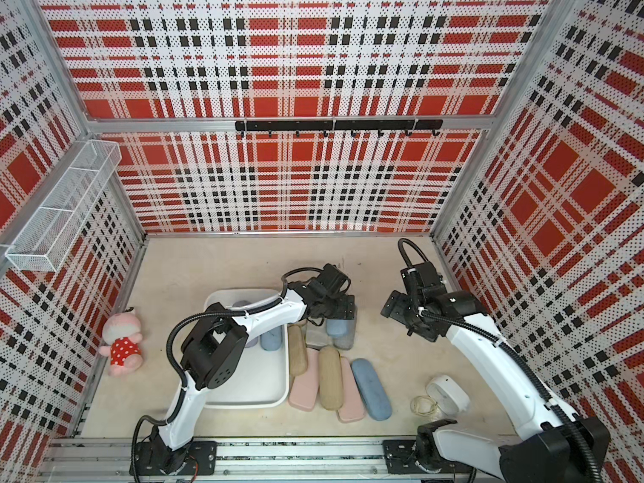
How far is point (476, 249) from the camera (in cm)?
103.4
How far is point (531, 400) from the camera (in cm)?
41.9
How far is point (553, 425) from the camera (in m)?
0.40
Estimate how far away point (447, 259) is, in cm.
120.3
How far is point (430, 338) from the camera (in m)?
0.70
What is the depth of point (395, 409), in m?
0.82
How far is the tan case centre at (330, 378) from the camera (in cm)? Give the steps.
Edges: (330, 346), (330, 410)
True span: about 16.2 cm
Apparent span = 410 - 346 = 64 px
Focal length: about 310 px
Depth = focal length * true span / apparent span = 310 * 16.2 / 64 = 78.5 cm
